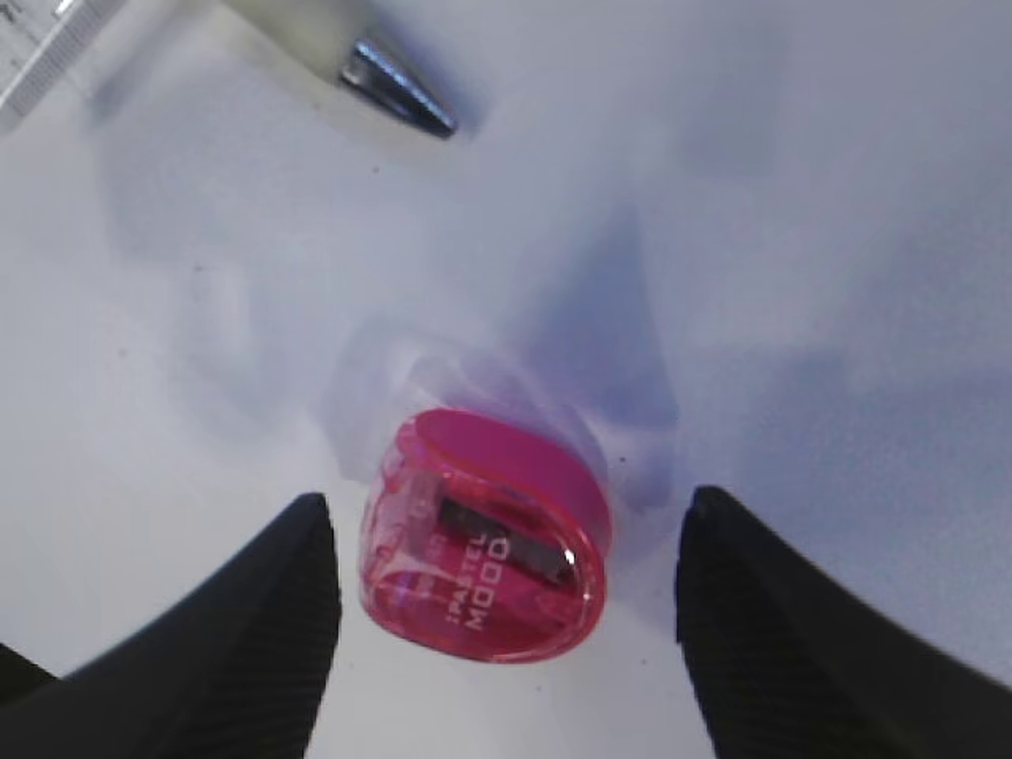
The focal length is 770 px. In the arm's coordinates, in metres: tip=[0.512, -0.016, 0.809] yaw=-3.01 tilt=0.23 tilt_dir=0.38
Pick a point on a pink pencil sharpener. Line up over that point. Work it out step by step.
Pink pencil sharpener: pixel (483, 558)
Going straight down, the gripper lands at: (501, 512)
Gap right in the image ≈ -0.002 m
Gap up in the image ≈ -0.006 m
Image right, in the arm's axes = (cos(yaw), sin(yaw)) = (cos(-3.01), sin(-3.01)) = (-0.991, -0.131)
Image up, in the arm's axes = (-sin(yaw), cos(yaw)) = (0.131, -0.991)
Move = gap right × image right + gap up × image up = -0.002 × (-0.991, -0.131) + (-0.006) × (0.131, -0.991) = (0.001, 0.006) m
Goal = tip + move = (0.512, -0.016) + (0.001, 0.006) = (0.513, -0.010) m
Distance to move = √(0.001² + 0.006²) = 0.006 m
Already lined up (within 0.02 m)? 0.006 < 0.02, so yes
